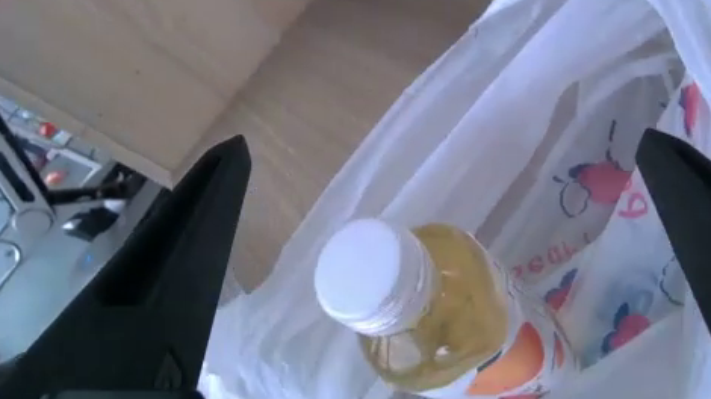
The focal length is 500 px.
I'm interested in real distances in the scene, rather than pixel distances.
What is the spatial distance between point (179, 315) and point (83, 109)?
1.903ft

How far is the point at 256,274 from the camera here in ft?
1.511

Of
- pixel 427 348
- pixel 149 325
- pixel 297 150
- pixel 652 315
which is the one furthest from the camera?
pixel 297 150

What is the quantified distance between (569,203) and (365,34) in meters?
0.324

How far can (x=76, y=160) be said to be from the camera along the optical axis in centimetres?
225.3

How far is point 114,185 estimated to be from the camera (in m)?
1.775

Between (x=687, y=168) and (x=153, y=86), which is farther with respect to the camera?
(x=153, y=86)

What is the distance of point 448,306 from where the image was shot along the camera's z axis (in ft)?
0.625

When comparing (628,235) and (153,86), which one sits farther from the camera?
(153,86)

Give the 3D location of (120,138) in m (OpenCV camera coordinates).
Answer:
(-0.281, -0.074, 0.617)

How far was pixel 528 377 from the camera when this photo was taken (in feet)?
0.703

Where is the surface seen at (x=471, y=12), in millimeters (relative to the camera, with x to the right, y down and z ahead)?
(109, -175, 446)

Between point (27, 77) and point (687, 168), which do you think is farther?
point (27, 77)

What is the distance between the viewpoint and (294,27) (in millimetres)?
640

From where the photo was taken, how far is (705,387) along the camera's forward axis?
0.182 metres

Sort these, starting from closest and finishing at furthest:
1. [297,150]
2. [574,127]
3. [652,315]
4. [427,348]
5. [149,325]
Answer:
[149,325], [427,348], [652,315], [574,127], [297,150]

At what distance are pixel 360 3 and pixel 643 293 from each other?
0.449 metres

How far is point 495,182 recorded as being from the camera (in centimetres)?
32.8

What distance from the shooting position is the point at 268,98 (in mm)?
594

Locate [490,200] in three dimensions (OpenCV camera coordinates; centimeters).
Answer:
(9.2, 0.1, 32.7)

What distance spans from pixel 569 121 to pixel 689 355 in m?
0.171

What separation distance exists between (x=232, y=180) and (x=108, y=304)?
0.039 meters

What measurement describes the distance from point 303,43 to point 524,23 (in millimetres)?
376
